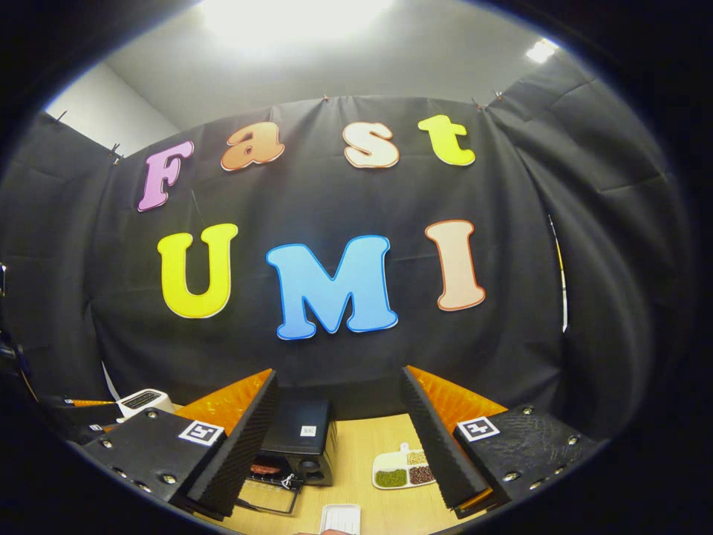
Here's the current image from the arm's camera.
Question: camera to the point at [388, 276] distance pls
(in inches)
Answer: Its depth is about 26.3 in.

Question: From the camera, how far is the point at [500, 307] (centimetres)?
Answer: Maybe 66.6 cm.

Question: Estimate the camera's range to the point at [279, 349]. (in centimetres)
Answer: About 61.5 cm.

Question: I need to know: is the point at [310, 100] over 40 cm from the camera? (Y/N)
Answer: Y.

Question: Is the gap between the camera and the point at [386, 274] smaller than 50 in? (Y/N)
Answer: Y.

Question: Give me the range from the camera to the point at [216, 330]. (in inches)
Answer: Estimated at 23.6 in.

